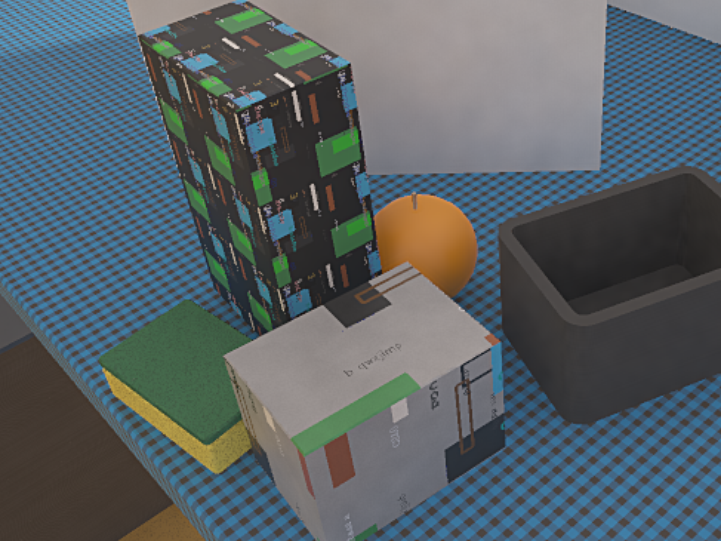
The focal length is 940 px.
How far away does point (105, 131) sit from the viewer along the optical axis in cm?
76.0

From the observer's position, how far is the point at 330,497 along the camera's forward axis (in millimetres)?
407

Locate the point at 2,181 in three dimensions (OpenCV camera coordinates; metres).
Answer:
(-0.260, -0.065, 0.720)

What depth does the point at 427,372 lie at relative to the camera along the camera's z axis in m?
0.41

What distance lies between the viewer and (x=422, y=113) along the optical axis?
2.067 ft

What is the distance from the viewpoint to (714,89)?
2.303ft

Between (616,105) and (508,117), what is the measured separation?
0.13 metres

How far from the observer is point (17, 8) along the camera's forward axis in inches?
38.15

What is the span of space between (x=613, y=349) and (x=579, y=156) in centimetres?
22.7

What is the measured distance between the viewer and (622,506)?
431 millimetres

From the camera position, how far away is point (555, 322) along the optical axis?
44.2 centimetres

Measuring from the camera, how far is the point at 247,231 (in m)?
0.48

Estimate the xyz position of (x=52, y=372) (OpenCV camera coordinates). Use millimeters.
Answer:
(-383, 128, 1226)

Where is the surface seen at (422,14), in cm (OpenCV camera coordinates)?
(3.9, -16.0, 58.4)
